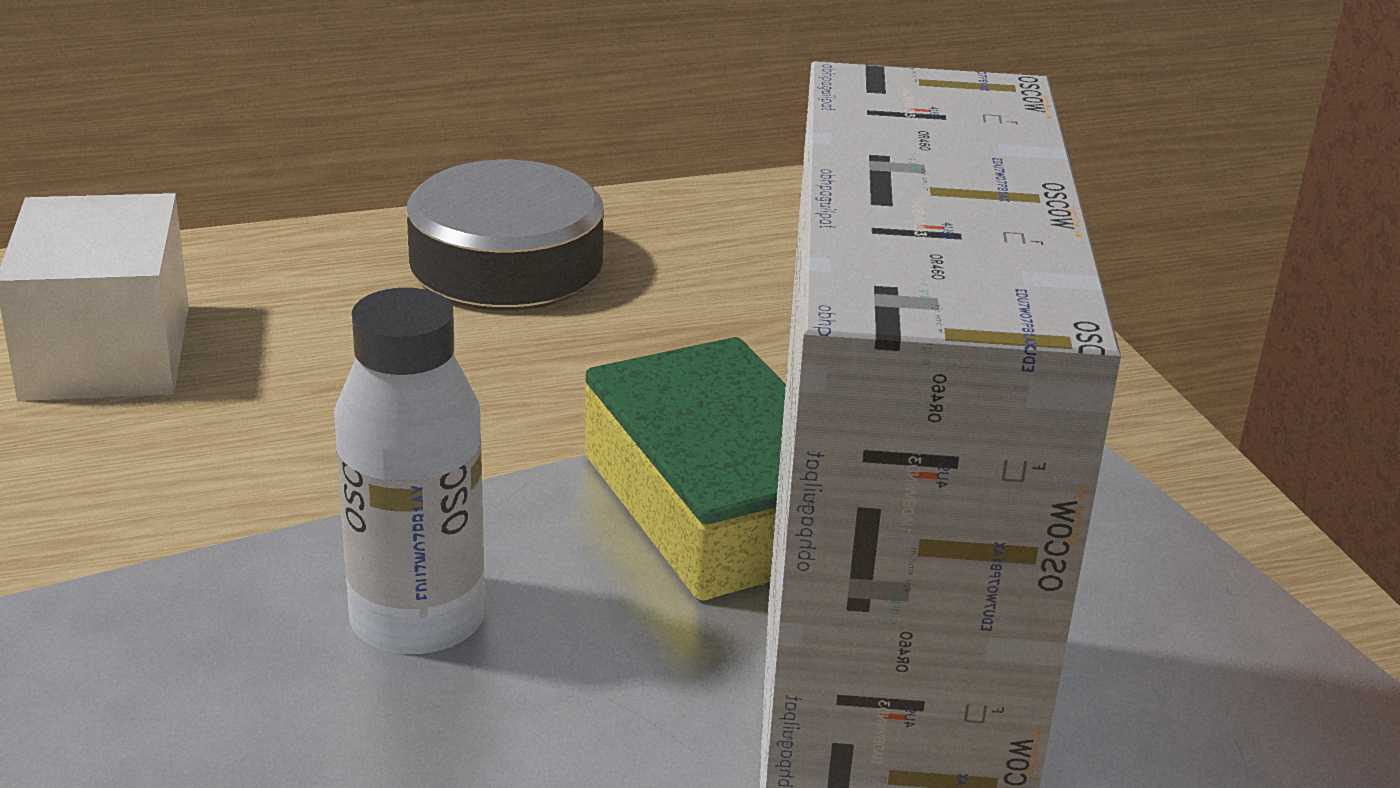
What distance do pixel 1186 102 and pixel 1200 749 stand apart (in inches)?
113.48

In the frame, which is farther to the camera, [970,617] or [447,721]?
[447,721]

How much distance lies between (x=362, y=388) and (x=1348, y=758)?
32.1 centimetres

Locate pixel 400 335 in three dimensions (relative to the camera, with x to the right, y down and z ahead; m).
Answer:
(-0.087, -0.017, 0.535)

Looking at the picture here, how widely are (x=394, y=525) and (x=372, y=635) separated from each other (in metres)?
0.047

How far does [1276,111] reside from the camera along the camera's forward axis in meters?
3.268

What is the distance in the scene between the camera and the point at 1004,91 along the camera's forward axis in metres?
0.498

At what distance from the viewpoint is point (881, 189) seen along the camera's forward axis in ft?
1.449

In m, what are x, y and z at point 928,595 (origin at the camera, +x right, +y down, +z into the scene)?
(0.052, 0.046, 0.415)

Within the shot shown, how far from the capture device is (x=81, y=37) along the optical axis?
3.324 m

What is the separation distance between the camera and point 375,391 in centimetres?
54.5

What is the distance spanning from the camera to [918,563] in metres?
0.411

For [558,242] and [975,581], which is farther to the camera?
[558,242]

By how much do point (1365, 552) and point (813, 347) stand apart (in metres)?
0.751

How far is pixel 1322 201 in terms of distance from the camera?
1034 millimetres

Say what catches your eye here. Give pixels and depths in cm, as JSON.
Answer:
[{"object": "bottle", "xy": [410, 477], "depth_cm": 55.2}, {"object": "can", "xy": [505, 234], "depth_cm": 76.6}]

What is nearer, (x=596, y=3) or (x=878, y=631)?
(x=878, y=631)

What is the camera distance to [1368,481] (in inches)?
40.49
